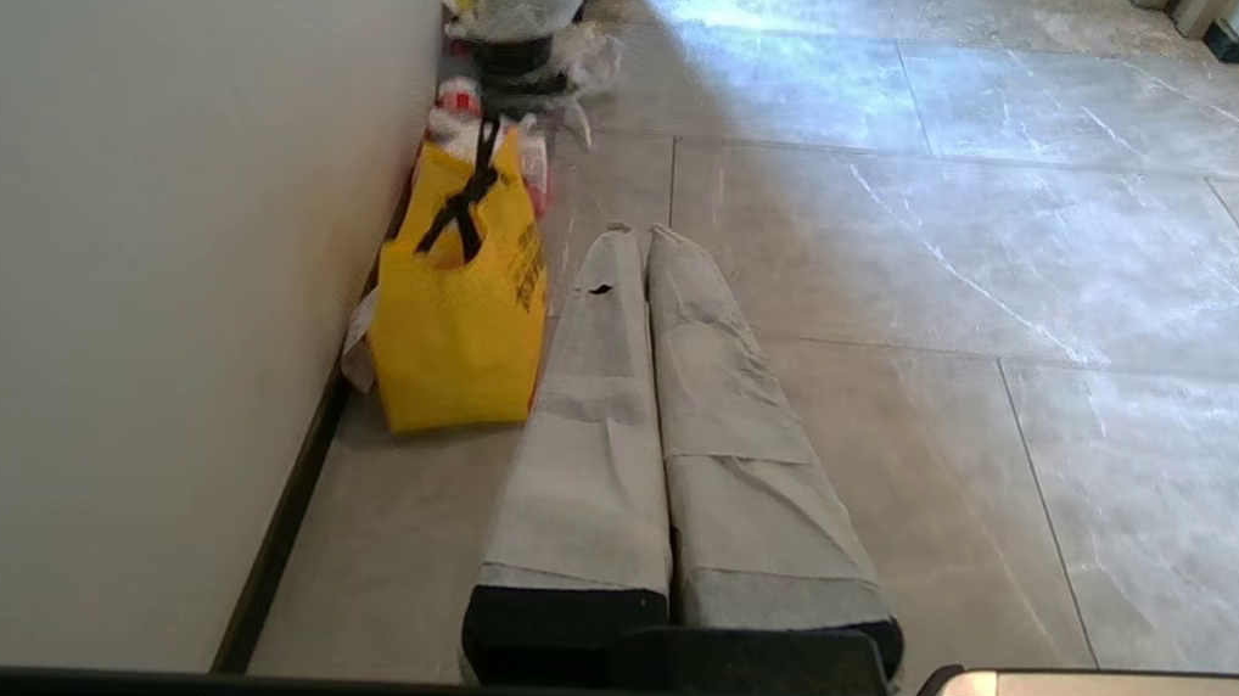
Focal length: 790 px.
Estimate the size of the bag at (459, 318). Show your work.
Actual size ≈ 29.2 cm
Edges: (443, 151), (469, 422)
Size in the image = sqrt((469 - 443)^2 + (422 - 151)^2) = 272 px
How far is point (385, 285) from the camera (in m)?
0.73
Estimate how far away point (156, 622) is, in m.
0.59
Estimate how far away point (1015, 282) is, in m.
1.05
